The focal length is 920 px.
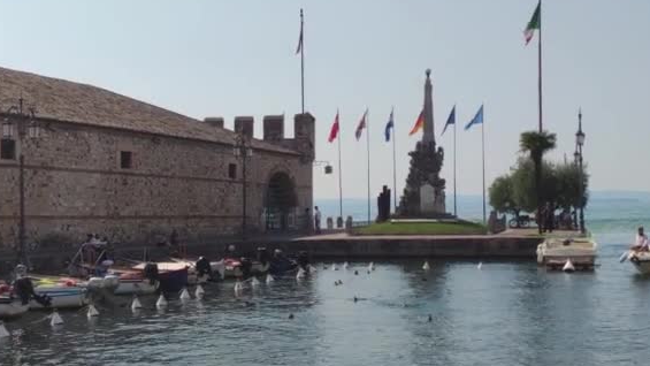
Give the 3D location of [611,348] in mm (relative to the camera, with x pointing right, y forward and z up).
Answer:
(6280, 20189, -3620)

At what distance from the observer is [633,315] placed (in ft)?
82.7

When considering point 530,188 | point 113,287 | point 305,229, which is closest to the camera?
point 113,287

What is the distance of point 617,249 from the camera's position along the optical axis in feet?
185

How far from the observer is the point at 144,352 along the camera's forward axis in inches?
789

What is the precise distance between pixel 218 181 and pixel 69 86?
9.97 m

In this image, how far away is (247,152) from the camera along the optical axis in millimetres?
44309

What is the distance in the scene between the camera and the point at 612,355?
19.4 m

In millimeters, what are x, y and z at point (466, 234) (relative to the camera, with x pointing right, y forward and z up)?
(7958, 51706, -2879)

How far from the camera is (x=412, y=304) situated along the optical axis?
28578 mm

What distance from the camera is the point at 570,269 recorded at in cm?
3829

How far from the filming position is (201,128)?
54.3 m

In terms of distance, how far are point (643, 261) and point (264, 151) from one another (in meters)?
28.0

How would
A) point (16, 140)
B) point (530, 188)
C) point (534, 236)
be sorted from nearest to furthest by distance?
1. point (16, 140)
2. point (534, 236)
3. point (530, 188)

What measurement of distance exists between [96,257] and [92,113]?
1002cm

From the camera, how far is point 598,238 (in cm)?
7478

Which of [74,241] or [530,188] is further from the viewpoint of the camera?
[530,188]

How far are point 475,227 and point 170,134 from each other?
62.2ft

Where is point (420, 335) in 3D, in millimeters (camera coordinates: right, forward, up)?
(2324, 22371, -3711)

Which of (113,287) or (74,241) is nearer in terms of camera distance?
(113,287)

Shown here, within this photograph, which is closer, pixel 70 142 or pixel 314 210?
pixel 70 142

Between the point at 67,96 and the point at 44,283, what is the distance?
19.5 meters

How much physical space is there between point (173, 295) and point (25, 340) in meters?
9.81
